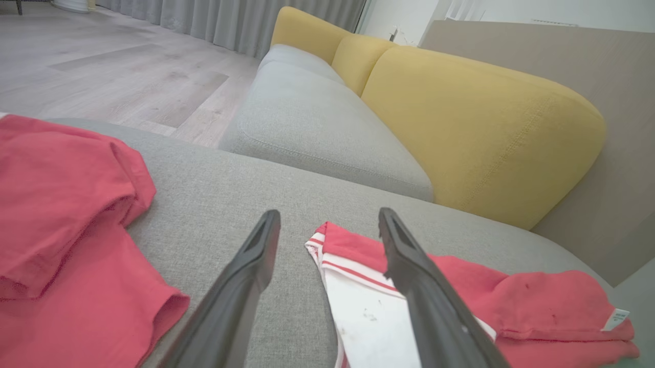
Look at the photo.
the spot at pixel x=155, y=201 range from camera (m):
0.23
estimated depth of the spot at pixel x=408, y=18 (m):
1.87
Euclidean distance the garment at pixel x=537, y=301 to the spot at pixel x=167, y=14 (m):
4.03
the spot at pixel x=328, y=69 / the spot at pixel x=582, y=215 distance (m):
1.73
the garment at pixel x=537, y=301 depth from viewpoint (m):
0.28
